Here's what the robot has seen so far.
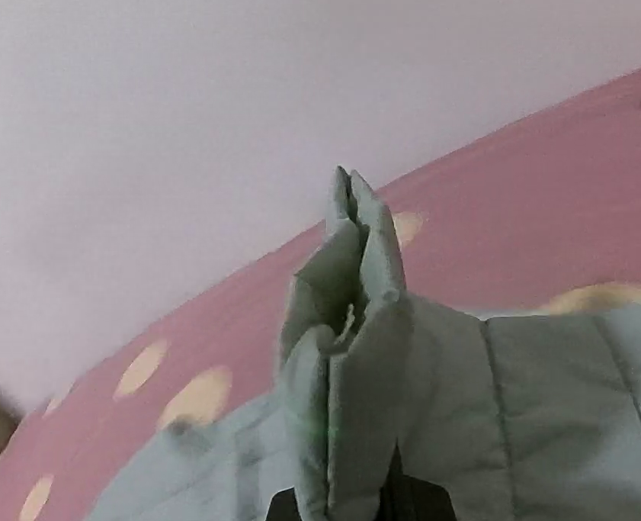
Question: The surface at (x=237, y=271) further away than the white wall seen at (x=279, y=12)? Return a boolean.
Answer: true

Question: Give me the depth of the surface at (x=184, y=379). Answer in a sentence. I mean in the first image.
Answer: The camera sees the surface at (x=184, y=379) at a depth of 57.9 cm.

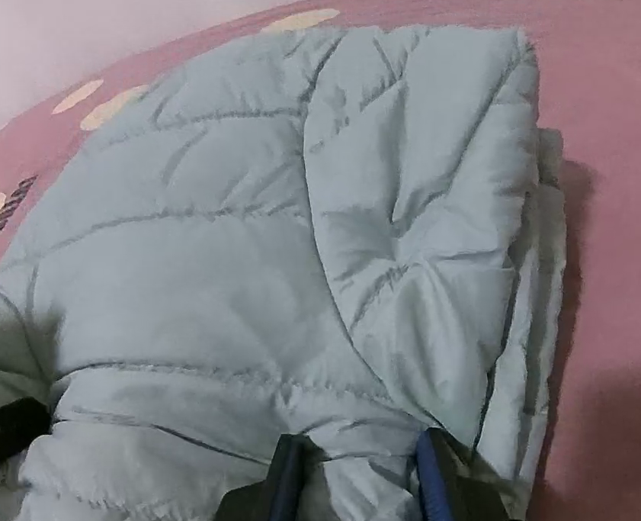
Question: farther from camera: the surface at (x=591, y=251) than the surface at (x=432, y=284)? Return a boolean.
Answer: true

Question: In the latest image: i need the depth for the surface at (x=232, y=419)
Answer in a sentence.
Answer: The photo places the surface at (x=232, y=419) at a depth of 11.5 cm.

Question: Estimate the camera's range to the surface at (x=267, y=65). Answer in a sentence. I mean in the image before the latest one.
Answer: The surface at (x=267, y=65) is at a depth of 65.9 cm.

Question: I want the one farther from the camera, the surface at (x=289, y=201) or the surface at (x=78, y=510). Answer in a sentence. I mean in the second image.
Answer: Comparing the surface at (x=78, y=510) and the surface at (x=289, y=201), the more distant object is the surface at (x=289, y=201).

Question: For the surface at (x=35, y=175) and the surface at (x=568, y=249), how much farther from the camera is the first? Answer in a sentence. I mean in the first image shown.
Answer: How much farther the surface at (x=35, y=175) is than the surface at (x=568, y=249) from the camera: 42.9 cm.

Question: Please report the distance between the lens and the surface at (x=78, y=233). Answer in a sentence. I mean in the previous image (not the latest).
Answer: Looking through the camera, the surface at (x=78, y=233) is about 83.0 cm away.

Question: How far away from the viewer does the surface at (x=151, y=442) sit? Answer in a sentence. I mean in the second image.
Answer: The photo places the surface at (x=151, y=442) at a depth of 11.0 cm.

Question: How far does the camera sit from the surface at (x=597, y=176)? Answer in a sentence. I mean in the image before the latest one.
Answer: The scene depth at the surface at (x=597, y=176) is 40.4 cm.

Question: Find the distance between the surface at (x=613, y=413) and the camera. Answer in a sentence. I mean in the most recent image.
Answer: Looking through the camera, the surface at (x=613, y=413) is about 11.6 cm away.

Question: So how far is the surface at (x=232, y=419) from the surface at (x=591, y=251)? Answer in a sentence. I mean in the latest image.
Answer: Between the surface at (x=232, y=419) and the surface at (x=591, y=251), the distance is 14.6 cm.

